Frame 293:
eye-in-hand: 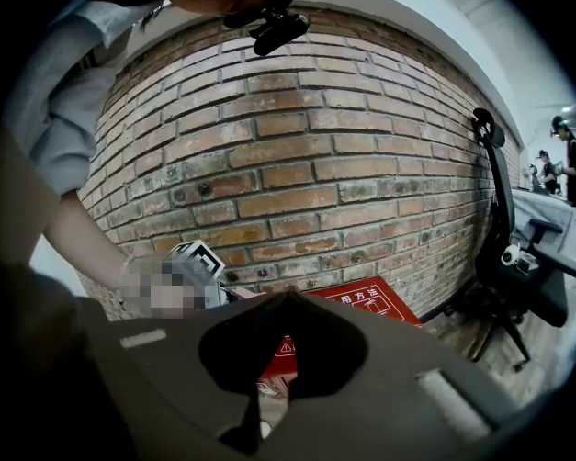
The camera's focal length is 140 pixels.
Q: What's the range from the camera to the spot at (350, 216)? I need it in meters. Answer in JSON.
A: {"estimate_m": 0.336}
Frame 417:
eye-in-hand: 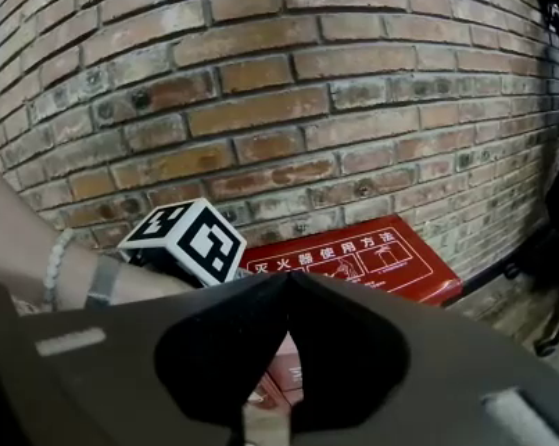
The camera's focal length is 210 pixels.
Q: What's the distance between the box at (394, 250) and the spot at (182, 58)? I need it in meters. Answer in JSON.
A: {"estimate_m": 0.481}
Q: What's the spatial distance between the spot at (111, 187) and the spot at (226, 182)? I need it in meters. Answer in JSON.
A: {"estimate_m": 0.235}
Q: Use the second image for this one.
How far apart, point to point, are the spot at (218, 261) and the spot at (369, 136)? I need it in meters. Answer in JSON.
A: {"estimate_m": 0.334}
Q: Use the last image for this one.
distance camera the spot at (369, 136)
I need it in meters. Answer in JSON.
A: {"estimate_m": 0.344}
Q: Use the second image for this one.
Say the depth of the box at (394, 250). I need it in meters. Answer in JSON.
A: {"estimate_m": 0.345}
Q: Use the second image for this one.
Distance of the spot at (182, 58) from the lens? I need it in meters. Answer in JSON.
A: {"estimate_m": 0.249}
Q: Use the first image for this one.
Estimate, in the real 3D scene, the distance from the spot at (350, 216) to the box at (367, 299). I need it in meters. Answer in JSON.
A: {"estimate_m": 0.220}
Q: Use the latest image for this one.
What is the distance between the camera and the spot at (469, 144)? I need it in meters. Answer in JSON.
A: {"estimate_m": 0.370}
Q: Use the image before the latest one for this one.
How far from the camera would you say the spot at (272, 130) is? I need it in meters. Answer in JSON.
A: {"estimate_m": 0.269}
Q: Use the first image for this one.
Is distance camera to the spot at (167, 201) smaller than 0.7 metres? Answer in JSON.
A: {"estimate": true}
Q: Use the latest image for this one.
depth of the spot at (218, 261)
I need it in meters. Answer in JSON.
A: {"estimate_m": 0.181}
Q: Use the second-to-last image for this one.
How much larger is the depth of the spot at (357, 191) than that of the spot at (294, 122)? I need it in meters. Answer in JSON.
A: {"estimate_m": 0.053}
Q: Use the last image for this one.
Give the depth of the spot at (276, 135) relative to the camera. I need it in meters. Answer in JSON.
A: {"estimate_m": 0.330}
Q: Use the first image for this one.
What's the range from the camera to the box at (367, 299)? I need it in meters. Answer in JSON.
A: {"estimate_m": 0.302}
